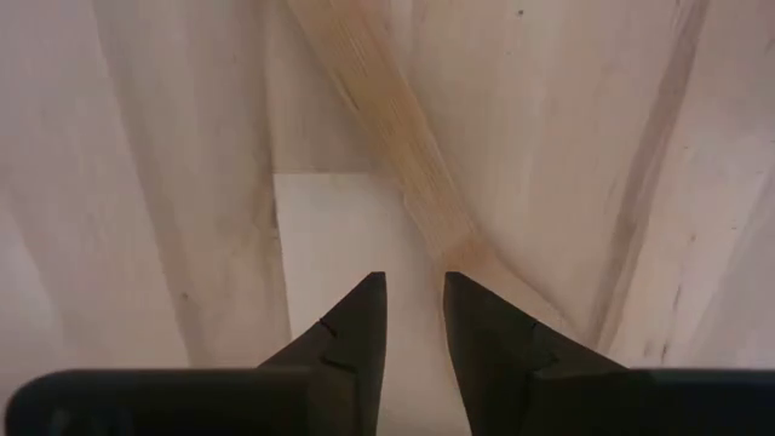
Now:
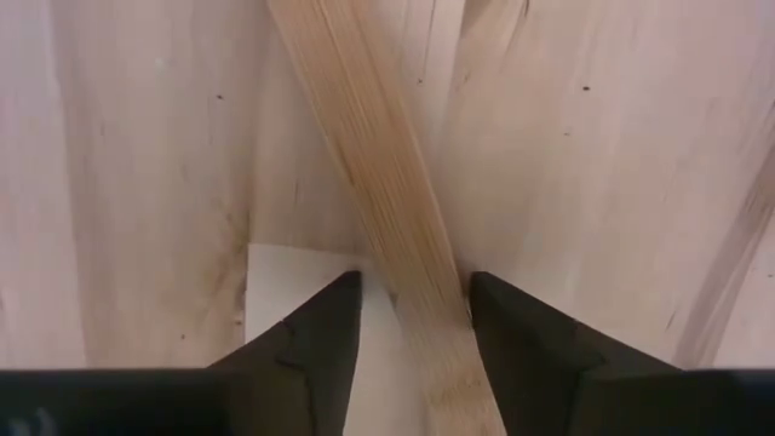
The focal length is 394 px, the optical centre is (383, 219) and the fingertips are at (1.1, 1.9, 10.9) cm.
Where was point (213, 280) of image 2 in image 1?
[251, 209]
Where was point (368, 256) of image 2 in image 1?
[376, 171]
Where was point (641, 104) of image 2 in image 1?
[565, 21]
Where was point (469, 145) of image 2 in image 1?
[435, 71]
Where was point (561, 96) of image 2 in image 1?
[501, 21]
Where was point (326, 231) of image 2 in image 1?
[335, 153]
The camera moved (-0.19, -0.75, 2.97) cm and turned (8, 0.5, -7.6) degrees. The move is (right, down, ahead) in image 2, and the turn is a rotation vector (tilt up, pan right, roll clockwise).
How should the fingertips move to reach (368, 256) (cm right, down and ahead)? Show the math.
Match in image 1: (376, 171)
Lens distortion: small
With the camera's turn undone = (376, 171) rotated by (-8, -0.5, 7.6) degrees = (375, 225)
Parallax in y = 225 − 256 = -31 px
Pixels from centre = 225 − 219 = 6 px
Depth = (focal length × move down − pixels from centre × move ahead) / parallax = (394 × (-0.75) − 6 × 2.97) / (-31) = (-295.5 − 17.82) / (-31) = -313.32 / (-31) = 10.1 cm
Right of the camera = (x − centre x) × depth / focal length = (368 − 383) × 10.1 / 394 = -0.4 cm
Down from the camera = (y − centre y) × depth / focal length = (256 − 219) × 10.1 / 394 = 0.9 cm
From the fingertips = (right, down, depth) − fingertips = (-0.4, 0.9, 10.1) − (1.1, 1.9, 10.9) = (-1.5, -1.0, -0.8) cm
If I closed now, would that point be between the fingertips? maybe
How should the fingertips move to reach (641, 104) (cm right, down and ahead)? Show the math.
Match in image 1: (565, 21)
Lens distortion: small
With the camera's turn undone = (565, 21) rotated by (-8, -0.5, 7.6) degrees = (571, 110)
Parallax in x = 571 − 641 = -70 px
Pixels from centre = 571 − 383 = 188 px
Depth = (focal length × move right − pixels from centre × move ahead) / parallax = (394 × (-0.19) − 188 × 2.97) / (-70) = (-74.86 − 558.36) / (-70) = -633.22 / (-70) = 9.0 cm
Right of the camera = (x − centre x) × depth / focal length = (641 − 383) × 9.0 / 394 = 5.9 cm
Down from the camera = (y − centre y) × depth / focal length = (104 − 219) × 9.0 / 394 = -2.6 cm
From the fingertips = (right, down, depth) − fingertips = (5.9, -2.6, 9.0) − (1.1, 1.9, 10.9) = (4.8, -4.5, -1.9) cm
If I closed now, would that point be between the fingertips? no
